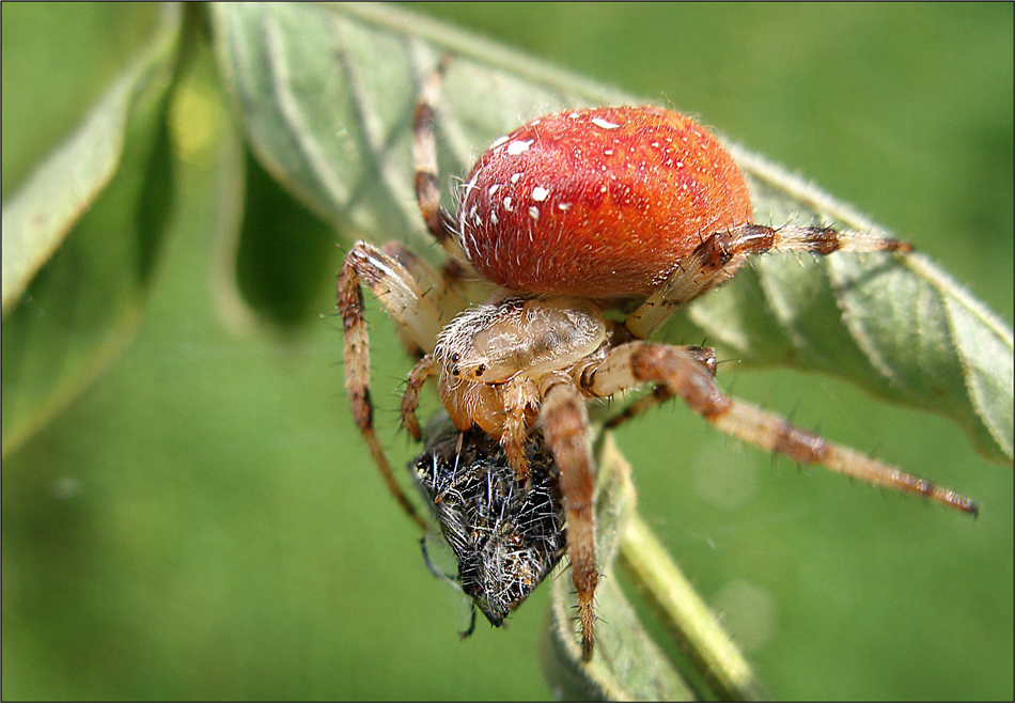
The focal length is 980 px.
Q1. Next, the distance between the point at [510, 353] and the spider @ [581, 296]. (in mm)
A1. 4 millimetres.

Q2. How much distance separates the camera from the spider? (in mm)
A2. 39 millimetres.

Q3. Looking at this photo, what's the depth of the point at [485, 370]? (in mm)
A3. 38 millimetres.

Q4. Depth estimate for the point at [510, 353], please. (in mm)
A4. 38 millimetres.

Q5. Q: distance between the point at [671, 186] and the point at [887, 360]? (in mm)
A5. 11 millimetres.

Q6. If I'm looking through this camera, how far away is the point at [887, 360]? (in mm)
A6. 39 millimetres.

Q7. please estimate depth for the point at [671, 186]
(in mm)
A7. 36 millimetres.

